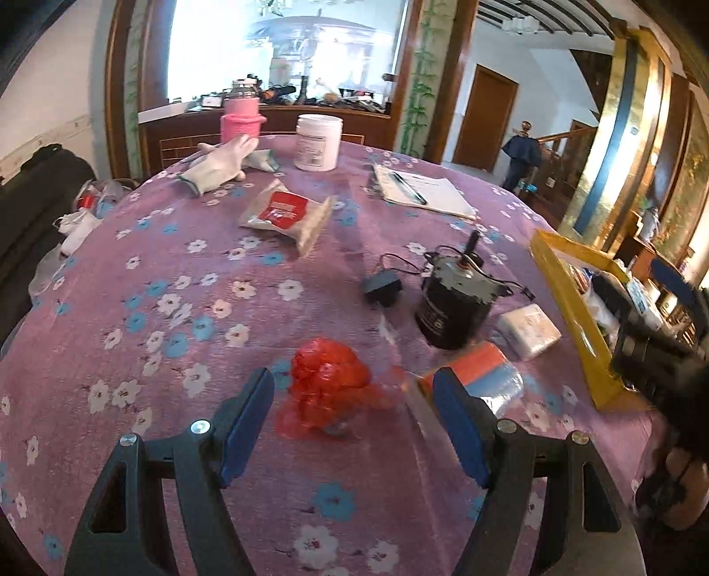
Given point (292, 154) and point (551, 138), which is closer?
point (292, 154)

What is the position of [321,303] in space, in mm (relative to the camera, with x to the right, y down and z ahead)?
(-27, 4, 226)

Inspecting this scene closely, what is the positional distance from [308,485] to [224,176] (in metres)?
0.42

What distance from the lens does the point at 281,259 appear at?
10.27 inches

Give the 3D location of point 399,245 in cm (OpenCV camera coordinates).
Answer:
(5.5, -6.4, 31.8)

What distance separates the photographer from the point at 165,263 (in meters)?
0.23

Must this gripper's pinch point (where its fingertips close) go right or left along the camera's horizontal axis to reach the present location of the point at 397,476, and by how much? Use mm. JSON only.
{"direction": "right", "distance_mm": 25}

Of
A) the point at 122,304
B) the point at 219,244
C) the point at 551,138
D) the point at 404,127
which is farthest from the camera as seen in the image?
the point at 551,138

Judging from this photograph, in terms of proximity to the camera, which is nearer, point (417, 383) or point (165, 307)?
point (417, 383)

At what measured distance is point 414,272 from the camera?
0.28 metres

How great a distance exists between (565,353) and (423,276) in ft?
0.60

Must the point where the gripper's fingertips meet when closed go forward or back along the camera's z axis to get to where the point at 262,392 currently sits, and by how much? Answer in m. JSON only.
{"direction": "back", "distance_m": 0.032}

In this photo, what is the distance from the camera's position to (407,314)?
0.754 ft

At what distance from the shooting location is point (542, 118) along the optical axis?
10.737 feet

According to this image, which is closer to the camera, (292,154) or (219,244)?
(219,244)

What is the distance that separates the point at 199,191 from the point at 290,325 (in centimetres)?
28.9

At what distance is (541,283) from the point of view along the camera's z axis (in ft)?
1.04

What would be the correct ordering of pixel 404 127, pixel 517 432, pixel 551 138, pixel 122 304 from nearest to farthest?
pixel 517 432
pixel 122 304
pixel 404 127
pixel 551 138

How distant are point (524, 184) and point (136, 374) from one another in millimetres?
3741

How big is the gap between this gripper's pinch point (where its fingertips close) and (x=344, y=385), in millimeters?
17

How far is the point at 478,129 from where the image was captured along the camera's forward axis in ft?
12.46

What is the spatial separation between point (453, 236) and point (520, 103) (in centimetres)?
544.5

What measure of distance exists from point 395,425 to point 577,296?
0.872ft

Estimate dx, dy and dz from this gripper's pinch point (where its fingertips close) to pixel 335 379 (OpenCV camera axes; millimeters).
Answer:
(-9, 8, 12)

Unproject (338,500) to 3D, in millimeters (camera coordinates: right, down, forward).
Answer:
(-8, 108, 118)

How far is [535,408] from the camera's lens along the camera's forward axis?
0.567 feet

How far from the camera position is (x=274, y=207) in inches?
11.15
